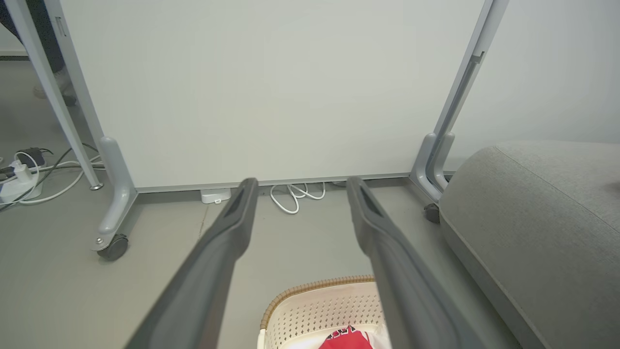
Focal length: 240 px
Compute the depth of the surface at 432,77 in camera coordinates. In mm, please. Digits only. -> 679
The surface at 400,113 vs the surface at 204,63: is the first one farther from the camera? (yes/no) -> yes
how much behind the surface at 165,106 is the surface at 542,108
In mm, please. Digits only. -> 251
Estimate depth: the surface at 295,64. In mm, please. Digits only. -> 580
What is the depth value of the surface at 193,83, in mm? Digits only. -> 553
Say how far the surface at 165,106 is from the surface at 432,77. In mm, please. Digits only. -> 724
